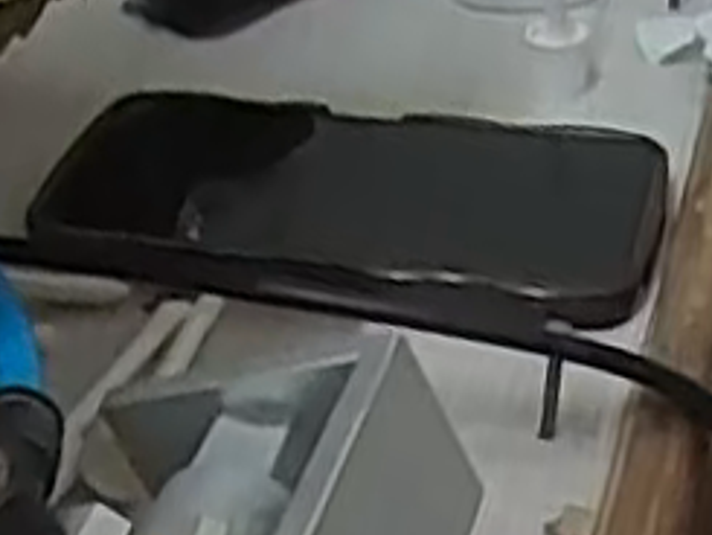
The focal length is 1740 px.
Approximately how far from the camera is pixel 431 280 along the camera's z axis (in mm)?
444

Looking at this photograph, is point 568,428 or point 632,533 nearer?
point 632,533

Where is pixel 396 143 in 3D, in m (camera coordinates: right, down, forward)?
(0.012, -0.036, 0.506)

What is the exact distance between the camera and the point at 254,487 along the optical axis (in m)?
0.282

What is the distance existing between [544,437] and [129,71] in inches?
9.28

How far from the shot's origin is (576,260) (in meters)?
0.477

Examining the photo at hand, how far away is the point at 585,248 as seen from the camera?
0.480 metres

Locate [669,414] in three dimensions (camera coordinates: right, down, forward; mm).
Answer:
(71, 33, 401)

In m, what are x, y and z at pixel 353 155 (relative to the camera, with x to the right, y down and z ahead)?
(-0.001, -0.032, 0.505)

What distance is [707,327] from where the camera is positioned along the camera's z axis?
1.417 feet

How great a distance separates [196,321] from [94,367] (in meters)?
0.035

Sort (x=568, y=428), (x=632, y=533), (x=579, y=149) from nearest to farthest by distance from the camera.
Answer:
(x=632, y=533) → (x=568, y=428) → (x=579, y=149)

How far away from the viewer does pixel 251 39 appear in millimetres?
600

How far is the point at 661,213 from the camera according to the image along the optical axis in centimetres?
48.5

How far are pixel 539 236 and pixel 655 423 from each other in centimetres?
9.5

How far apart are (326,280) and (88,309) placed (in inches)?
2.48

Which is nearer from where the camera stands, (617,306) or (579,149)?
(617,306)

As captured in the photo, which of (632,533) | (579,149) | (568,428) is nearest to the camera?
(632,533)

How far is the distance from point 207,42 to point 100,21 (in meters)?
0.038

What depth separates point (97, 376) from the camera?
0.445m

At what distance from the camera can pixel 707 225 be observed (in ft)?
1.509
